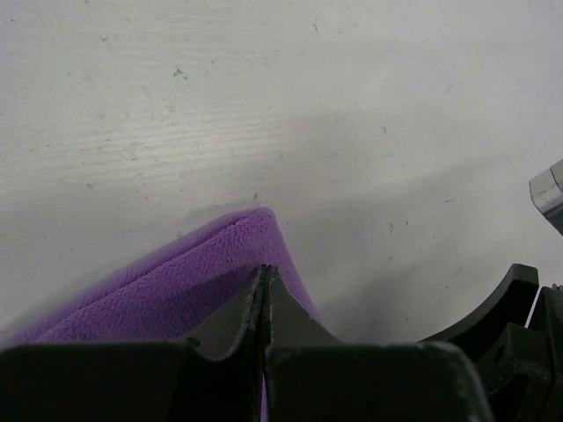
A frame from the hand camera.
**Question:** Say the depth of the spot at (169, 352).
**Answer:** 3.3 cm

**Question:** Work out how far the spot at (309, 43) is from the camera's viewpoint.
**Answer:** 19.5 cm

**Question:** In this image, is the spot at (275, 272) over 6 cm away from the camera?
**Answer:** yes

